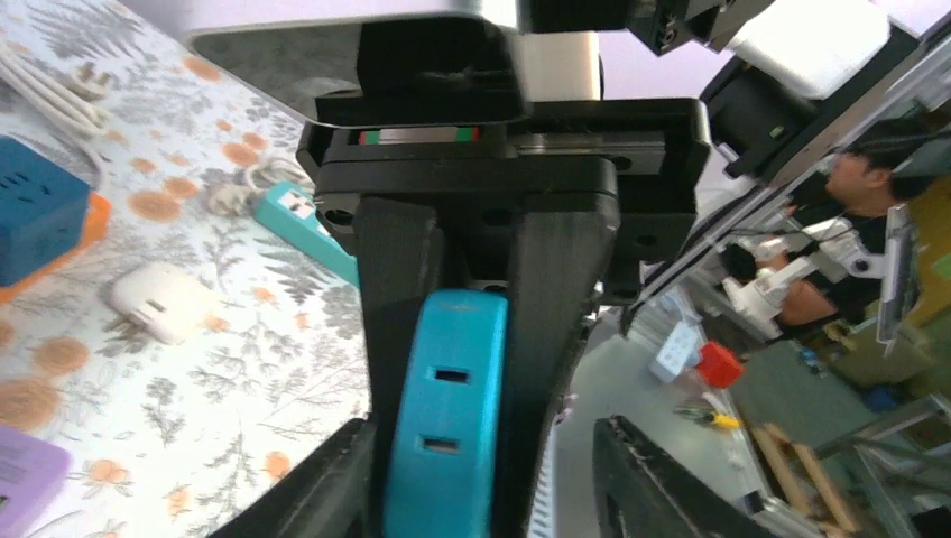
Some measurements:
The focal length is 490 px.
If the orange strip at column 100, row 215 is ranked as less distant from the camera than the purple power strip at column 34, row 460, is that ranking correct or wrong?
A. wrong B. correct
A
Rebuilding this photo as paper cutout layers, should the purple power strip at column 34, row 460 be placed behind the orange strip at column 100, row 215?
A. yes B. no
B
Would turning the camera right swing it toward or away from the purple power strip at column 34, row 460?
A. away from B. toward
A
